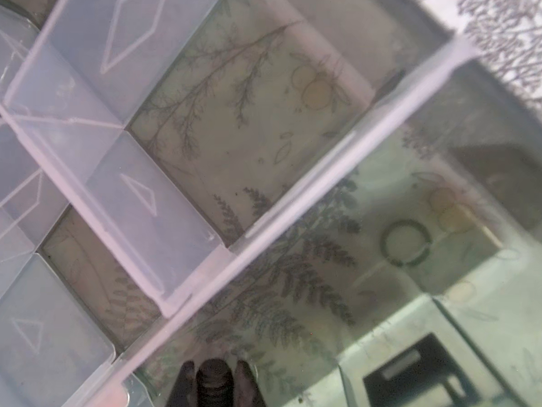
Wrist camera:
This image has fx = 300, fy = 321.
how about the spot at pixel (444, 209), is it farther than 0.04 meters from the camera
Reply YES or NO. YES
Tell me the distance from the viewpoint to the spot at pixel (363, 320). ~11.9 centimeters
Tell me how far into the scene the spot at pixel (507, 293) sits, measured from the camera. ~11.2 centimeters
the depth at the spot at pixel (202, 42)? ~10.9 centimeters
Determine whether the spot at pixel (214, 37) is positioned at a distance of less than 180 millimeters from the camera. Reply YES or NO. YES
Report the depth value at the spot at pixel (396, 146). ~10.8 centimeters
